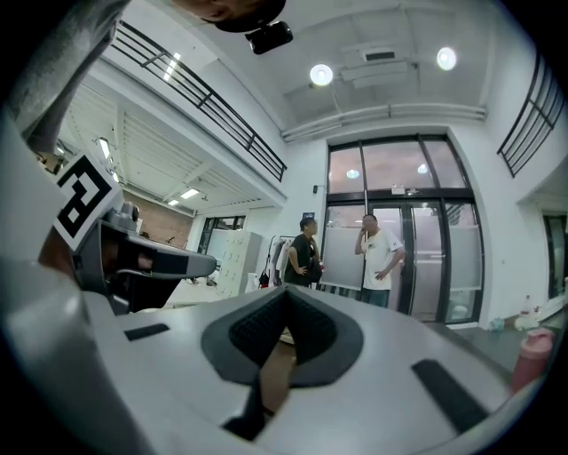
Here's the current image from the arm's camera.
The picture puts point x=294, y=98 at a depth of 311 cm.
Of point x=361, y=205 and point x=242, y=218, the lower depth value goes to point x=361, y=205.
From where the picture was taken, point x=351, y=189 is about 289 cm away.
